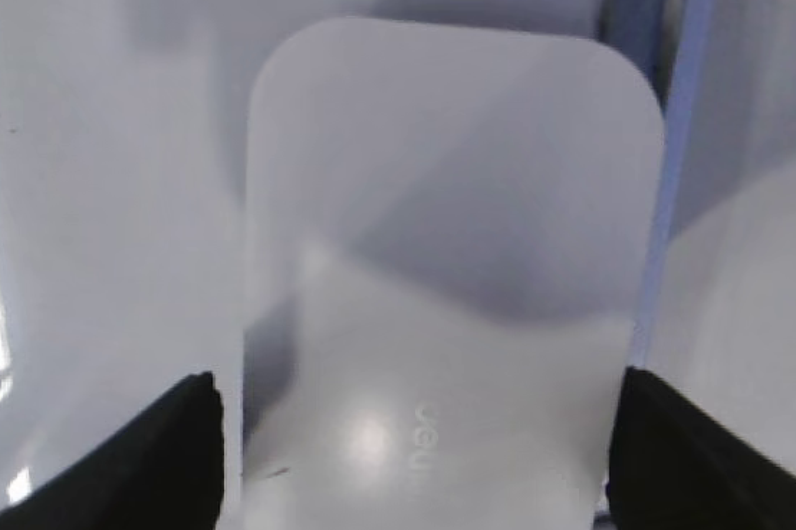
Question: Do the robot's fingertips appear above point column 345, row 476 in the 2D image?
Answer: yes

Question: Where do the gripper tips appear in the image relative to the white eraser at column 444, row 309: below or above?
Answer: below

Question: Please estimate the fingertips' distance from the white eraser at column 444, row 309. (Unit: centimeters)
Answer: 2.2

